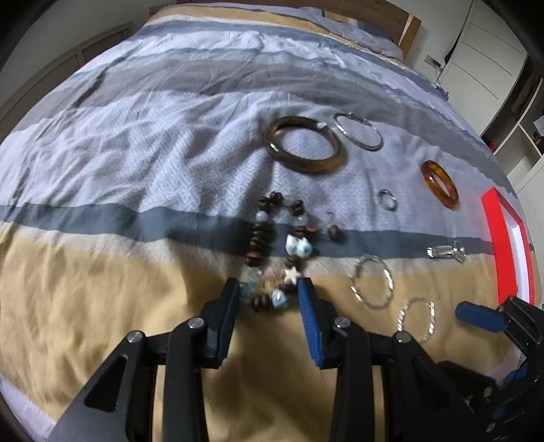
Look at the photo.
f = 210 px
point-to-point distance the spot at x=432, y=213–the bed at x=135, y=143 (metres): 0.306
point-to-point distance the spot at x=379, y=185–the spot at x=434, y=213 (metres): 0.081
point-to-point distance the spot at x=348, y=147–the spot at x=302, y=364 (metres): 0.197
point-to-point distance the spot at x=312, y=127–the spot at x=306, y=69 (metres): 0.211
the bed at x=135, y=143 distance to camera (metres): 0.151
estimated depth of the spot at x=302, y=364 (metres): 0.097
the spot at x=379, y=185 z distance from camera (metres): 0.174
